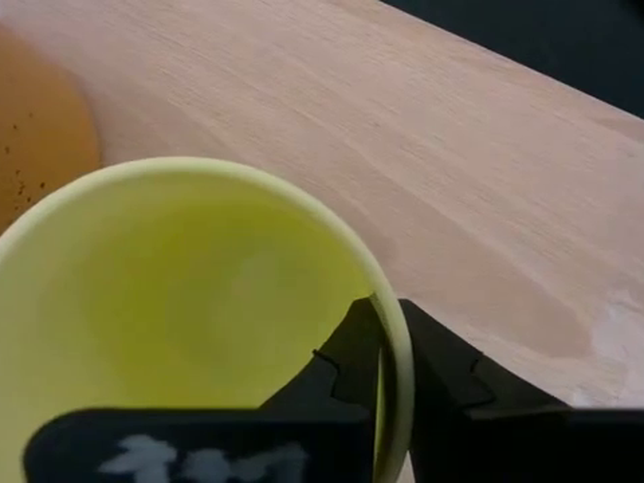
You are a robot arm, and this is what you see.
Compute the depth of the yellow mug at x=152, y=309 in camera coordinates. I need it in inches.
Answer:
5.5 in.
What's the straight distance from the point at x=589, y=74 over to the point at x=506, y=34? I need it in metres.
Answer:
0.040 m.
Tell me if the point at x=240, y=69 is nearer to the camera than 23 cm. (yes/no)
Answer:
Yes.
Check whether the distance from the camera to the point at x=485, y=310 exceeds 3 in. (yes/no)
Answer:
Yes.
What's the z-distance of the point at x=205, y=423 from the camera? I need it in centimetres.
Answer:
3.4 cm.
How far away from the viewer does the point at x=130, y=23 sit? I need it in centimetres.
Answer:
16.5 cm.
